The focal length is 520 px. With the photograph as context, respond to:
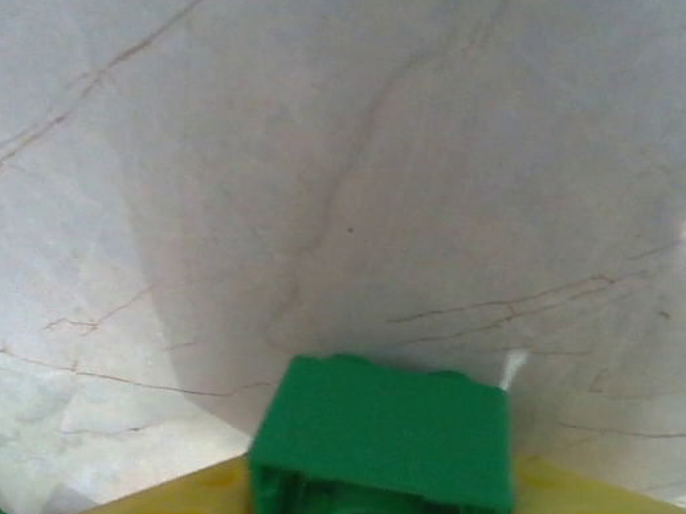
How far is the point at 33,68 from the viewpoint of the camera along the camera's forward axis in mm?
70

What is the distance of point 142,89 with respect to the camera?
0.222 feet

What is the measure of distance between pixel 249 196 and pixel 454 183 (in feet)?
0.090

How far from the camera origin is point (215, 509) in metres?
0.068

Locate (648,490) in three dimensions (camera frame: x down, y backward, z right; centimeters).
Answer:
(3.9, -8.1, 5.1)

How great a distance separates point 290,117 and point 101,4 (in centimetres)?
2.5

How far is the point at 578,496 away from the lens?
0.225ft

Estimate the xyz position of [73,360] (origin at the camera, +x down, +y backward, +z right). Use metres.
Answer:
(0.019, -0.098, -0.050)

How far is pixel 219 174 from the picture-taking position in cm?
7.1

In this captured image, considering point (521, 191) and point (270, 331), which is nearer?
point (521, 191)

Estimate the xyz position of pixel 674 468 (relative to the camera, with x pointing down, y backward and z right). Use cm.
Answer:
(3.3, -7.8, 5.2)

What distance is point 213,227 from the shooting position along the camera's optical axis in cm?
7.6

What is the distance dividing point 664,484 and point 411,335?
49 millimetres

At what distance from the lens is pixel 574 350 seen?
0.071 meters

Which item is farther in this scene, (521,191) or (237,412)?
(237,412)

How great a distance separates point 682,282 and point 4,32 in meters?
0.091

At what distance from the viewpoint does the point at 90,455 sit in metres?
0.113

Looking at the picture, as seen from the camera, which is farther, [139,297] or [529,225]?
[139,297]

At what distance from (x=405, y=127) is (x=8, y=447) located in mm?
117

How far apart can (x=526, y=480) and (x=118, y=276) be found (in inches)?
2.78

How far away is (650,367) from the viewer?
0.070 m
